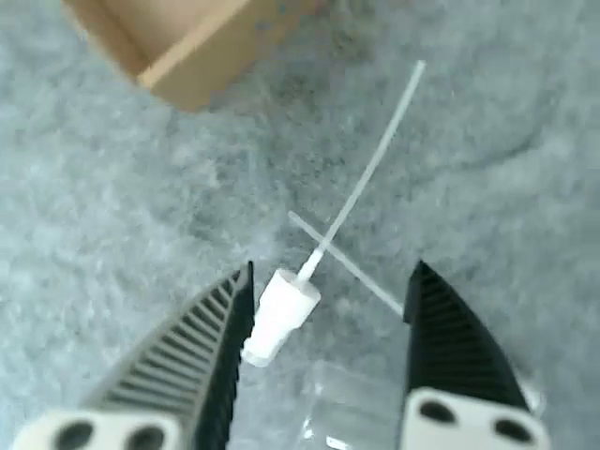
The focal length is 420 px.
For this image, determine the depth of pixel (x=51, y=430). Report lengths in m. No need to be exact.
About 0.07 metres.

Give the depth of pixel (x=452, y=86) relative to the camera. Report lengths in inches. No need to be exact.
About 7 inches.

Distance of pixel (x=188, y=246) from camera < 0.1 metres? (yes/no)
No.

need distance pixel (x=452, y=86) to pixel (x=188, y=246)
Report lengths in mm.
About 140 millimetres.

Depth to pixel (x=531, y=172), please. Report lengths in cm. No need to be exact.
About 18 centimetres.

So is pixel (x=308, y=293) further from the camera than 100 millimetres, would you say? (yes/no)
Yes.

